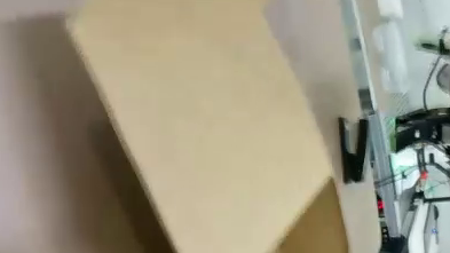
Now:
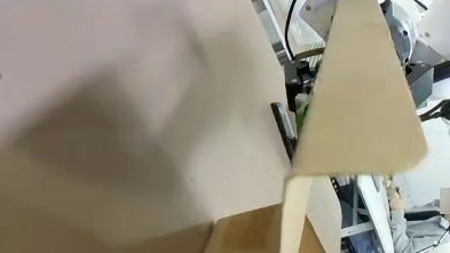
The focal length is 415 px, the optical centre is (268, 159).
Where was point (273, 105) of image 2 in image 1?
[340, 119]
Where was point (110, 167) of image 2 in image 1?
hidden
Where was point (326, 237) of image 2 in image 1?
out of view
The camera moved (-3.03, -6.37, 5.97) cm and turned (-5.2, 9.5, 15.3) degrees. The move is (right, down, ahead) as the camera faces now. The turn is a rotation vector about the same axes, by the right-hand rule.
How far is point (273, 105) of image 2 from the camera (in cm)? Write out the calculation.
Match in image 1: (340, 119)
Lens distortion: small
Without the rotation = (340, 119) rotated by (5.2, -9.5, -15.3) degrees = (254, 73)
Parallax in y = 73 − 105 = -32 px
Pixels from centre = 73 − 159 = -86 px
Depth = (focal length × move down − pixels from centre × move ahead) ÷ parallax = (415 × (-6.37) − (-86) × 5.97) ÷ (-32) = (-2643.55 − (-513.42)) ÷ (-32) = -2130.13 ÷ (-32) = 66.6 cm
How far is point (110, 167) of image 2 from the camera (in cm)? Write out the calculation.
Match in image 1: hidden, so can't triangulate
Estimated depth ≈ 28.6 cm
